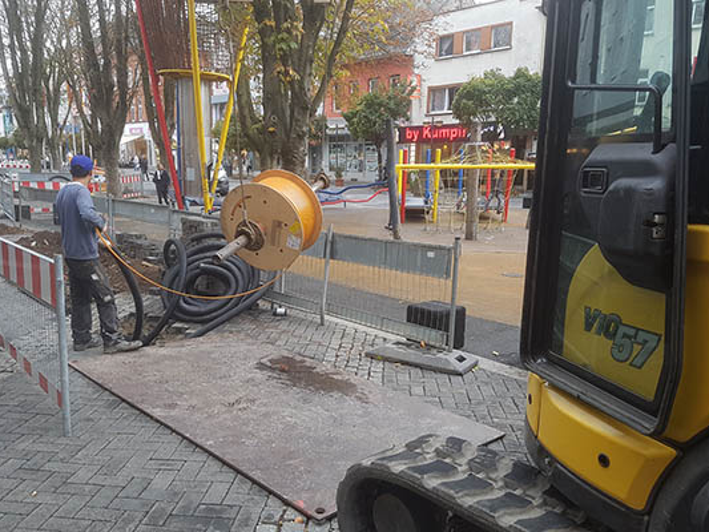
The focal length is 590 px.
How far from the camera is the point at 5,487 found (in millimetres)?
3334

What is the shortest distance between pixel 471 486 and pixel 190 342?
4.49m

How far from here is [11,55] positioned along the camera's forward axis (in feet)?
66.6

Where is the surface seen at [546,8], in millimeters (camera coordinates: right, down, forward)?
(680, -914, 2096)

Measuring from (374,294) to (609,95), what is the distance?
5408 mm

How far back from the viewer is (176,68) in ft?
19.9

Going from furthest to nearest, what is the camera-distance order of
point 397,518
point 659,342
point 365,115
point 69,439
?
point 365,115, point 69,439, point 397,518, point 659,342

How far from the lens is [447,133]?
3222cm

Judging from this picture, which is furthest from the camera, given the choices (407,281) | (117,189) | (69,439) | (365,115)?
(365,115)

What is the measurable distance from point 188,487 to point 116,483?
0.42m

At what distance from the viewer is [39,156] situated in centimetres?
2352

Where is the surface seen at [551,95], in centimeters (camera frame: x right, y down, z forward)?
(67, -58, 201)

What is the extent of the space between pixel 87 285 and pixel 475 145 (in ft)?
40.6

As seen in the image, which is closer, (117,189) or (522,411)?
(522,411)

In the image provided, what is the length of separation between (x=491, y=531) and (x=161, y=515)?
1948mm

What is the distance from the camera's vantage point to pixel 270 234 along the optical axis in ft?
15.2

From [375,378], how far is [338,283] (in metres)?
2.23

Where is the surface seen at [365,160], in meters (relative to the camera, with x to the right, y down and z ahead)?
(0.82, -8.23, 45.85)

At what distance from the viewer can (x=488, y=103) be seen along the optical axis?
30.9 meters

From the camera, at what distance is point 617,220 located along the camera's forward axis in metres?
1.54

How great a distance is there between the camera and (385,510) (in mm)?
2534

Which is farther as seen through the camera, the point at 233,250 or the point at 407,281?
the point at 407,281

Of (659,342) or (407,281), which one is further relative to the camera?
(407,281)
